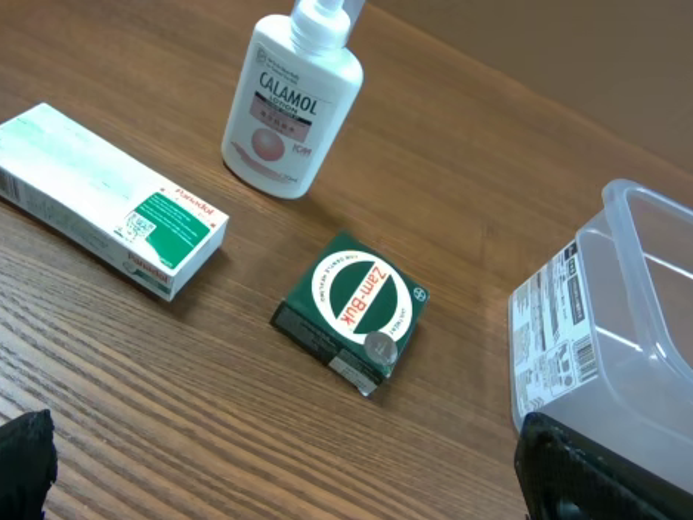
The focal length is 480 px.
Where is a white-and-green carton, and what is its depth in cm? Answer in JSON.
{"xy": [40, 160], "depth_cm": 23.2}
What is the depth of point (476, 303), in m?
0.310
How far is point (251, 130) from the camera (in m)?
0.277
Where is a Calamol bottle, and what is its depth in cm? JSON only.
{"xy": [303, 73], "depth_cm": 23.9}
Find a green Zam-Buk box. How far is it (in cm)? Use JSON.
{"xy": [349, 312], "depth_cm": 24.0}
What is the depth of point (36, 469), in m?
0.089
